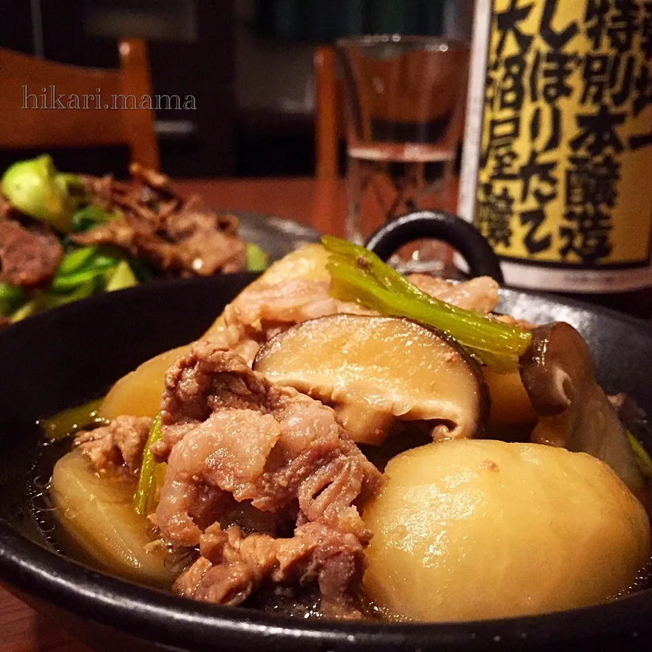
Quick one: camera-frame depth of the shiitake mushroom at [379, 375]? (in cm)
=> 21.5
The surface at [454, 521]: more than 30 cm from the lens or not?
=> no
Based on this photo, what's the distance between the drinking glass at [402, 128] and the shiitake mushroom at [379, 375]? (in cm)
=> 24.7
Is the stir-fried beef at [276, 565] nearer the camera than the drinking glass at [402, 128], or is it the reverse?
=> stir-fried beef
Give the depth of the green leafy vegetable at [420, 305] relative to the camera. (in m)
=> 0.228
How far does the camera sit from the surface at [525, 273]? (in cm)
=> 35.9
